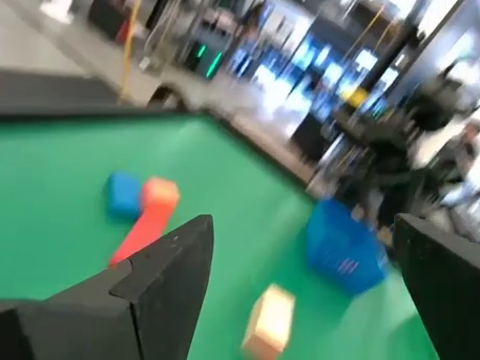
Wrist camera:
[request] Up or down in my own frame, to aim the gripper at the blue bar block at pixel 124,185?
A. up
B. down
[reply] B
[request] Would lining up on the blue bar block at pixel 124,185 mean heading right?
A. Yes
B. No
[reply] B
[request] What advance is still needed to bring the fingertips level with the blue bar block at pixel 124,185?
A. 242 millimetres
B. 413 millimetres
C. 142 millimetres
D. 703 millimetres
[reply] A
